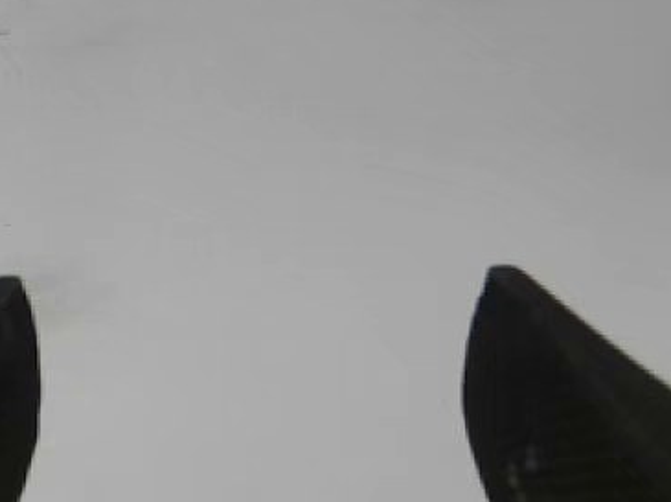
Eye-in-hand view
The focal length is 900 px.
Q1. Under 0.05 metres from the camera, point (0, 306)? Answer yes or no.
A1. no

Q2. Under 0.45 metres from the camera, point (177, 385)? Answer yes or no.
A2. yes

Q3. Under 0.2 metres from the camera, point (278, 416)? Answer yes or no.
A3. no

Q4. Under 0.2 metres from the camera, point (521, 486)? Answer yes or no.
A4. yes

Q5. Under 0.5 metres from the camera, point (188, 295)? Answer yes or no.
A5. yes

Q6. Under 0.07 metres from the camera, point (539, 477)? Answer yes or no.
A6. no

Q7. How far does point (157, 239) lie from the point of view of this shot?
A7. 0.383 metres

